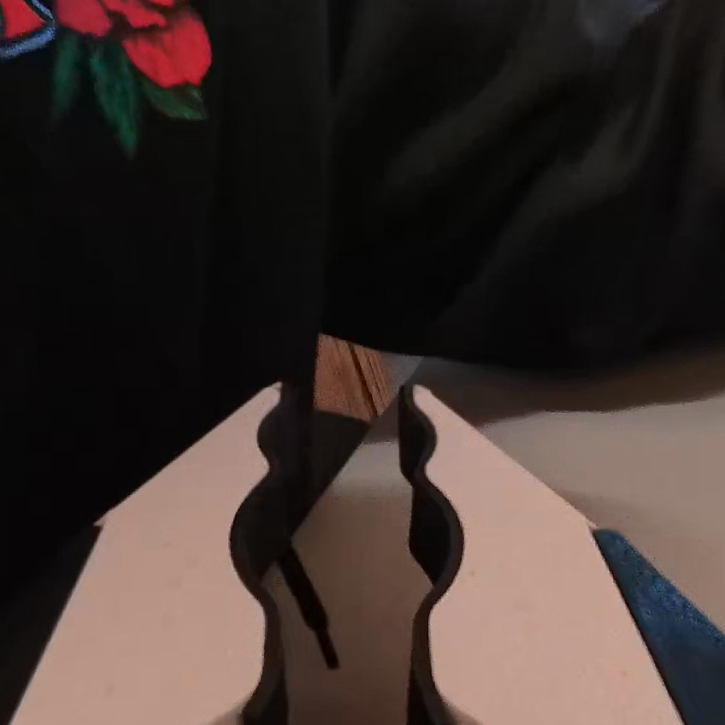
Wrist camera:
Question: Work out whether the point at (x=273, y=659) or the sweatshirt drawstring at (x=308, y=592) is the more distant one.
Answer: the sweatshirt drawstring at (x=308, y=592)

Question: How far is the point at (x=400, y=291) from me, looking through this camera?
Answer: 30.0 centimetres

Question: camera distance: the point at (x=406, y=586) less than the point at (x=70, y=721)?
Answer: no

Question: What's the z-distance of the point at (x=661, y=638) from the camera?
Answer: 7.5 centimetres

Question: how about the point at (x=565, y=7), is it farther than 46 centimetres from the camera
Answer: no

